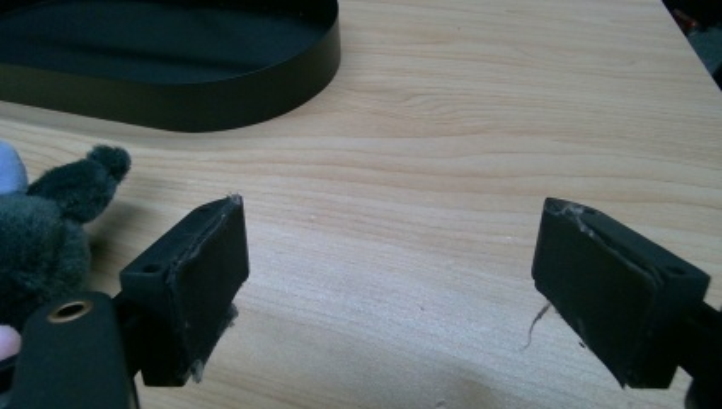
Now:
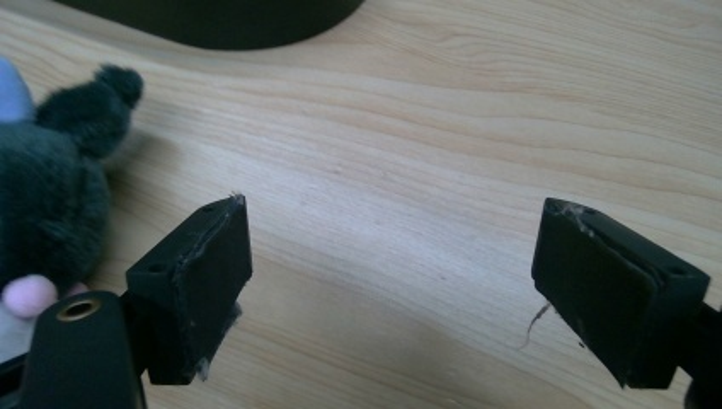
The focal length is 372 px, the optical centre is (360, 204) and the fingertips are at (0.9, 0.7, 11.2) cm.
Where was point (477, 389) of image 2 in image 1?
out of view
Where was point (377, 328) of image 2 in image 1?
[356, 365]
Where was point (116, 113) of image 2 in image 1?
[101, 181]
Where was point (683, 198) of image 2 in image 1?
[661, 206]
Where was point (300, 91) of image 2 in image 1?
[276, 156]
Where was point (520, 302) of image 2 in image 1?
[504, 324]
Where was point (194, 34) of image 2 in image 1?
[181, 120]
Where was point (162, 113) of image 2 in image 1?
[150, 187]
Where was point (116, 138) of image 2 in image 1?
[100, 204]
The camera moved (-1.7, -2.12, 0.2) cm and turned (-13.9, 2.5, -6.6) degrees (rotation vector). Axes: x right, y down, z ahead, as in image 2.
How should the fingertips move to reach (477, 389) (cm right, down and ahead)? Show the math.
Same point in image 1: out of view, so can't triangulate
Estimated depth ~ 12.2 cm
Right of the camera = (x - centre x) * depth / focal length = (477 - 360) * 12.2 / 372 = 3.8 cm
Down from the camera = (y - centre y) * depth / focal length = (389 - 204) * 12.2 / 372 = 6.1 cm
From the fingertips = (right, down, depth) - fingertips = (3.8, 6.1, 12.2) - (0.9, 0.7, 11.2) = (2.9, 5.4, 1.0) cm
Between the fingers? no
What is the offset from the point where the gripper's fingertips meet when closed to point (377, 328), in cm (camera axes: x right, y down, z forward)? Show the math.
Same point in image 1: (356, 365)
Lens distortion: small
Without the rotation = (356, 365) rotated by (13.9, -2.5, 6.6) degrees = (328, 264)
Shift in y = 264 - 328 = -64 px
Pixels from centre = 264 - 204 = 60 px
Depth = (focal length * move down - pixels from centre * move ahead) / shift = (372 * (-2.12) - 60 * 0.2) / (-64) = (-788.64 - 12) / (-64) = -800.64 / (-64) = 12.5 cm
Right of the camera = (x - centre x) * depth / focal length = (377 - 360) * 12.5 / 372 = 0.6 cm
Down from the camera = (y - centre y) * depth / focal length = (328 - 204) * 12.5 / 372 = 4.2 cm
From the fingertips = (right, down, depth) - fingertips = (0.6, 4.2, 12.5) - (0.9, 0.7, 11.2) = (-0.3, 3.5, 1.3) cm
Between the fingers? no
